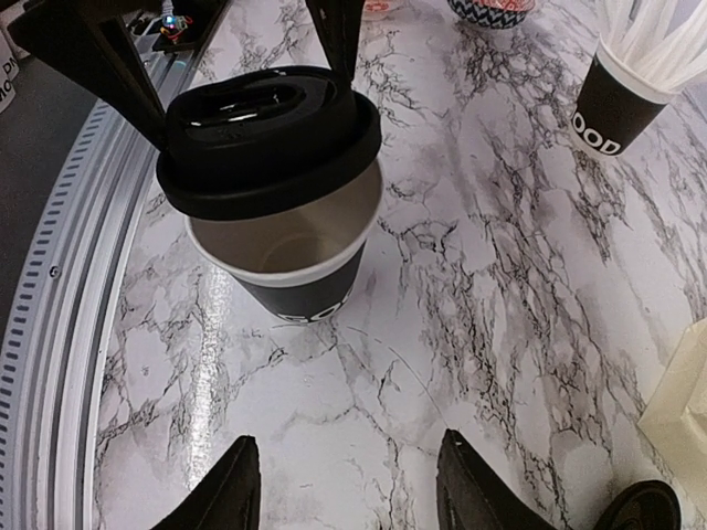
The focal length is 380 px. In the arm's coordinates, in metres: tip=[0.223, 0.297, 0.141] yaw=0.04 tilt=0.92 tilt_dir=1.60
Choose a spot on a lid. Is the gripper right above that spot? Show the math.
Lid: pixel (268, 137)
Spot straight below the gripper: (343, 446)
Gap right in the image ≈ -0.023 m
Gap up in the image ≈ 0.084 m
Image right, in the arm's axes = (cos(yaw), sin(yaw)) = (cos(0.04), sin(0.04)) = (0.999, 0.040)
Image up, in the arm's axes = (-sin(yaw), cos(yaw)) = (-0.040, 0.999)
Move = gap right · image right + gap up · image up = -0.023 · (0.999, 0.040) + 0.084 · (-0.040, 0.999) = (-0.026, 0.083) m
New position = tip + move = (0.223, 0.297) + (-0.026, 0.083) = (0.197, 0.380) m
Length of the move = √((-0.026)² + 0.083²) = 0.087 m
Lined up (within 0.02 m)? 0.087 ≥ 0.02, so no
